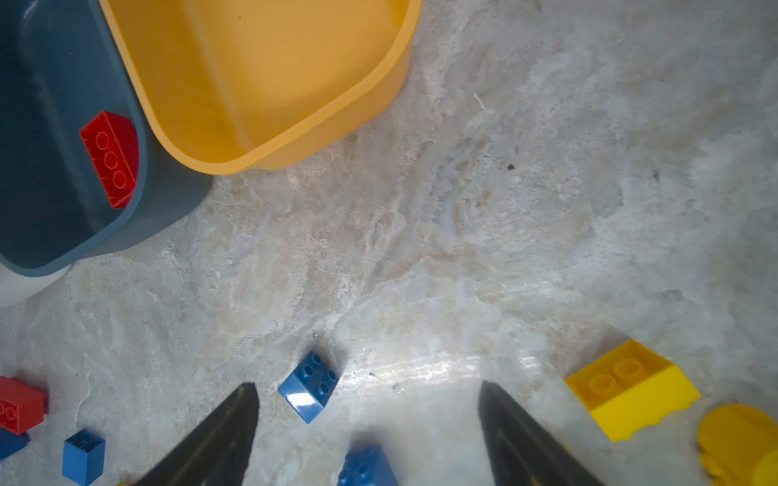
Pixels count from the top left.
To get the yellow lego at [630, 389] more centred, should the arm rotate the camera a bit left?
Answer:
no
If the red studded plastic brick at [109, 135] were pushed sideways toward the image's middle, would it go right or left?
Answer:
right
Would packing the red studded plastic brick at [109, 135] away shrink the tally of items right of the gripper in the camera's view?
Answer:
no
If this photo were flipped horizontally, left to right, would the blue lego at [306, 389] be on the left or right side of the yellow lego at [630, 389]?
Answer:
right
